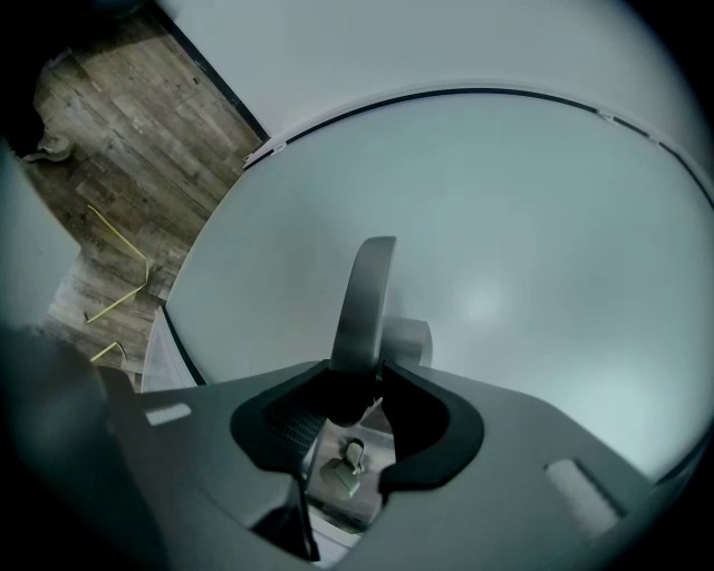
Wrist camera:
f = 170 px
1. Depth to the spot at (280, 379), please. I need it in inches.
2.5 in
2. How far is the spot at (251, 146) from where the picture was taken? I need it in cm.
68.3 cm
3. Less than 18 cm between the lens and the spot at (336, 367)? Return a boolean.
True
